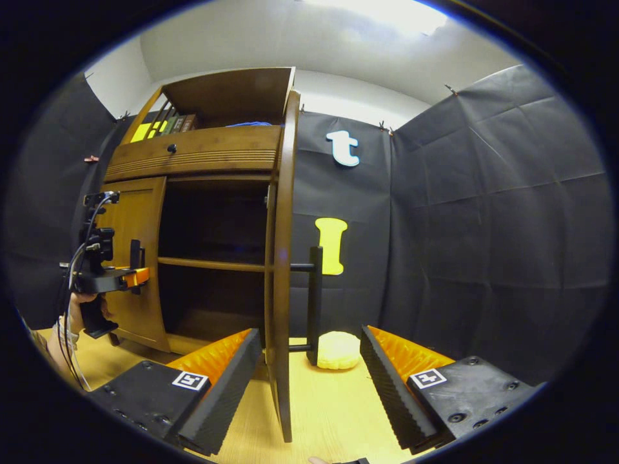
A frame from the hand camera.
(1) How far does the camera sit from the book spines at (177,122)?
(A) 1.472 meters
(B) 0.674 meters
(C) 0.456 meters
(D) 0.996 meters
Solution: (B)
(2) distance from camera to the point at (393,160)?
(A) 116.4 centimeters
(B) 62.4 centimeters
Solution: (A)
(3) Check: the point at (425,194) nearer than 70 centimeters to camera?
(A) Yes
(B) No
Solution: (B)
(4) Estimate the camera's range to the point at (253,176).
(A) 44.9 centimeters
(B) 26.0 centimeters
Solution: (A)
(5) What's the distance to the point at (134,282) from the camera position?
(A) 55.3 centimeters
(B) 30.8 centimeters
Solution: (B)
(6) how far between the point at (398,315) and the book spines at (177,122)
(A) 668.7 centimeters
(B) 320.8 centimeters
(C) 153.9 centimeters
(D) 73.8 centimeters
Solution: (C)
